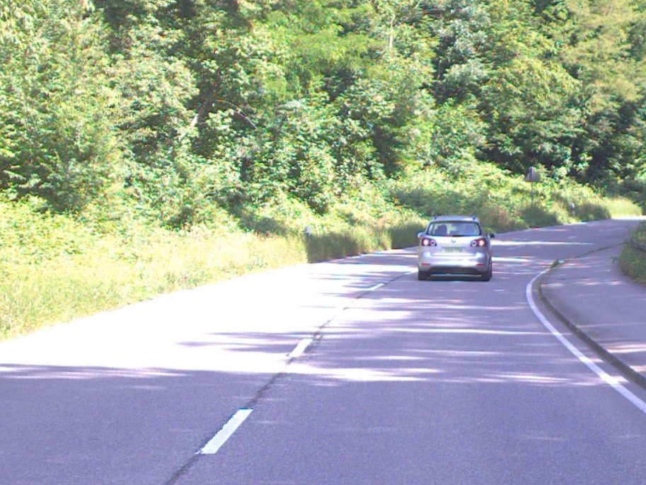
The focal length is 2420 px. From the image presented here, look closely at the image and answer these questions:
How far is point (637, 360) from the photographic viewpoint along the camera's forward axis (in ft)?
87.4

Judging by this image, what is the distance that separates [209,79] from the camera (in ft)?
211

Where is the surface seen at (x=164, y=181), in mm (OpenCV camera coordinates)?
(-4242, -1610, 65172)

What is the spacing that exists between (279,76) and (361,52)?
10.4ft

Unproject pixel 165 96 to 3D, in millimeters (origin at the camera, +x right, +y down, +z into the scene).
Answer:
(-4141, -3815, 64090)

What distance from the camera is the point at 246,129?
7446 centimetres

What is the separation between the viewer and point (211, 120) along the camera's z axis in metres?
66.8

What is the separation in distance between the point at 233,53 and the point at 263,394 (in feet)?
178

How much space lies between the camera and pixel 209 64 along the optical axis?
6750cm

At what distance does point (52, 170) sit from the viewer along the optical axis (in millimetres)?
54915

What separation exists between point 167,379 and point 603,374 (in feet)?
15.4

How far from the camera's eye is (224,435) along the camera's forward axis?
18218 mm

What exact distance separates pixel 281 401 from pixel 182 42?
142ft

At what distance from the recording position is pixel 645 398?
73.4 feet

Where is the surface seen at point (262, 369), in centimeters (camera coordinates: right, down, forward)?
(-64, 135, 2592)

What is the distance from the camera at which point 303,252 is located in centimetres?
6683

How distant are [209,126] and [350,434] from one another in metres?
48.3
